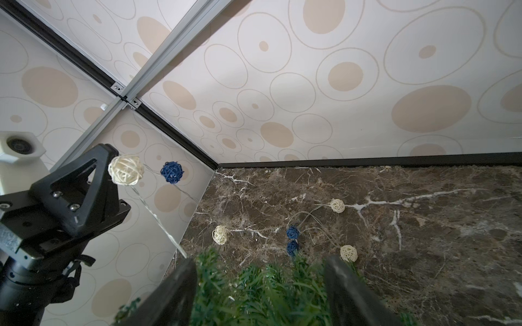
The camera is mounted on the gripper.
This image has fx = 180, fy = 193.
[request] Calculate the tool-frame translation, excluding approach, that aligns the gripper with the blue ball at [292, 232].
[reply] Right by 7.8 centimetres, then down by 26.0 centimetres.
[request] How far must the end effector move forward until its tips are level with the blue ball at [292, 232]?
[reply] Approximately 27.0 centimetres.
